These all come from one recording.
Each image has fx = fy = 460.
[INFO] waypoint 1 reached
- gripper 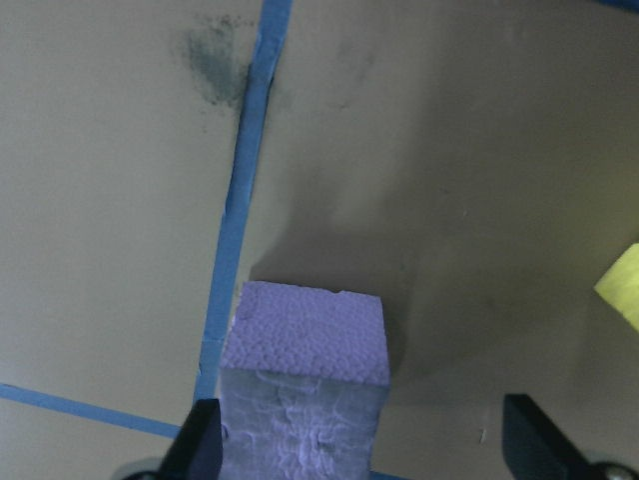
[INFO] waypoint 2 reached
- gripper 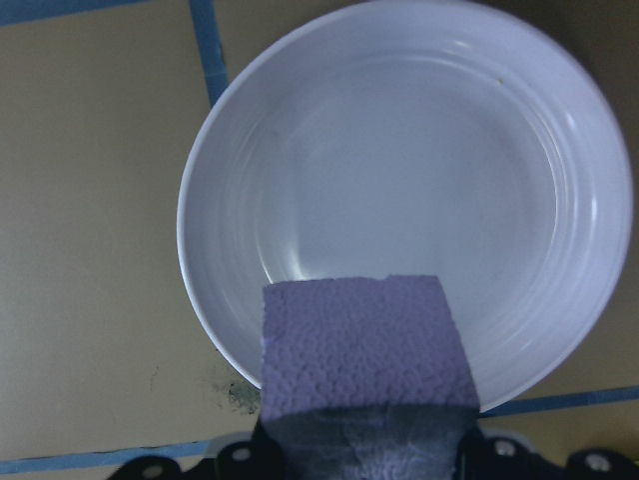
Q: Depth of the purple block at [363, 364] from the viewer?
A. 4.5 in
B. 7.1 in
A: A.
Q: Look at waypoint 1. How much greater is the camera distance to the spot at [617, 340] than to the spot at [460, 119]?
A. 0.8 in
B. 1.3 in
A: B.
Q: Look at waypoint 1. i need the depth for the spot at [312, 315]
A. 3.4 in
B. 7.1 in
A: B.
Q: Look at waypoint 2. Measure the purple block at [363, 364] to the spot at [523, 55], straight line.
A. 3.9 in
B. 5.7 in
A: B.
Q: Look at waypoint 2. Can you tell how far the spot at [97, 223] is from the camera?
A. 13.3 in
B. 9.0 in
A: B.
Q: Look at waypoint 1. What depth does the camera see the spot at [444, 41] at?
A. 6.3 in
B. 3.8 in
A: A.
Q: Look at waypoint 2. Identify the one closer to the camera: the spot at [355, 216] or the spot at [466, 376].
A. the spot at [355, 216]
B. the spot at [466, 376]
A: B.
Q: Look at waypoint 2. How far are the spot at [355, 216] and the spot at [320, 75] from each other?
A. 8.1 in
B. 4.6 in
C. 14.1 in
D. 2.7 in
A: D.
